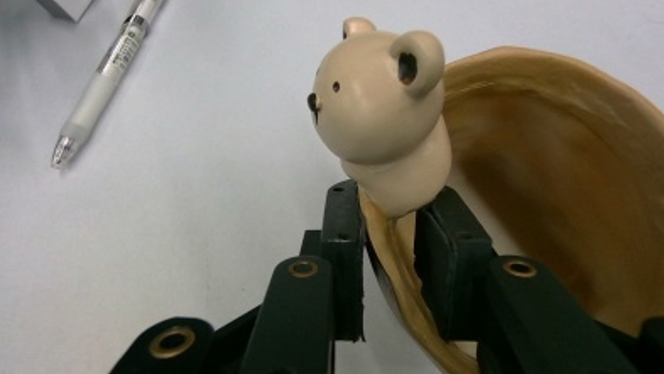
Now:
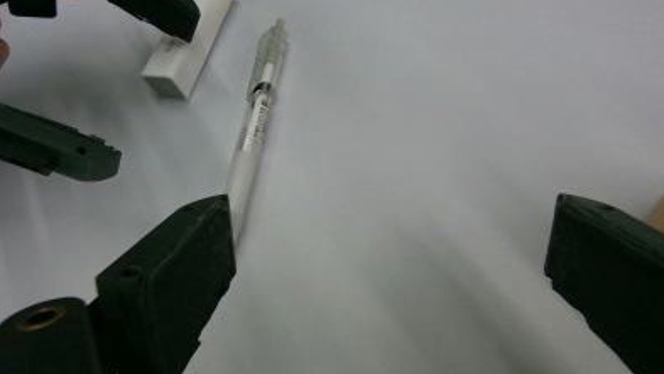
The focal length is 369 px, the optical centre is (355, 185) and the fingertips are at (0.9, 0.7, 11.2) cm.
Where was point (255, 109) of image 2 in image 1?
[122, 38]
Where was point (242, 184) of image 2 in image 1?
[94, 103]
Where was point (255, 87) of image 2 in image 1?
[127, 18]
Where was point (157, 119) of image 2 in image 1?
[50, 36]
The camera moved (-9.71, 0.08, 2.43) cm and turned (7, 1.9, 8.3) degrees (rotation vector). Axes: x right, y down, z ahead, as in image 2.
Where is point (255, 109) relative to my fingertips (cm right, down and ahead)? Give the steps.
Match in image 1: (122, 38)
Lens distortion: small
Corrected for the turn = (122, 38) rotated by (-7, -1.9, -8.3) degrees = (98, 120)
Parallax in x = 98 - 255 = -157 px
Pixels from centre = 98 - 355 = -257 px
Depth = (focal length · move right - pixels from centre · move ahead) / parallax = (369 · (-9.71) - (-257) · 2.43) / (-157) = (-3582.99 - (-624.51)) / (-157) = -2958.48 / (-157) = 18.8 cm
Right of the camera = (x - centre x) · depth / focal length = (255 - 355) · 18.8 / 369 = -5.1 cm
Down from the camera = (y - centre y) · depth / focal length = (109 - 185) · 18.8 / 369 = -3.9 cm
From the fingertips = (right, down, depth) - fingertips = (-5.1, -3.9, 18.8) - (0.9, 0.7, 11.2) = (-6.0, -4.6, 7.6) cm
Between the fingers? no
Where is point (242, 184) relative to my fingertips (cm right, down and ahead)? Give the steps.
Match in image 1: (94, 103)
Lens distortion: small
Corrected for the turn = (94, 103) rotated by (-7, -1.9, -8.3) degrees = (73, 187)
Parallax in x = 73 - 242 = -169 px
Pixels from centre = 73 - 355 = -282 px
Depth = (focal length · move right - pixels from centre · move ahead) / parallax = (369 · (-9.71) - (-282) · 2.43) / (-169) = (-3582.99 - (-685.26)) / (-169) = -2897.73 / (-169) = 17.1 cm
Right of the camera = (x - centre x) · depth / focal length = (242 - 355) · 17.1 / 369 = -5.2 cm
Down from the camera = (y - centre y) · depth / focal length = (184 - 185) · 17.1 / 369 = 0.0 cm
From the fingertips = (right, down, depth) - fingertips = (-5.2, 0.0, 17.1) - (0.9, 0.7, 11.2) = (-6.1, -0.7, 5.9) cm
Between the fingers? no
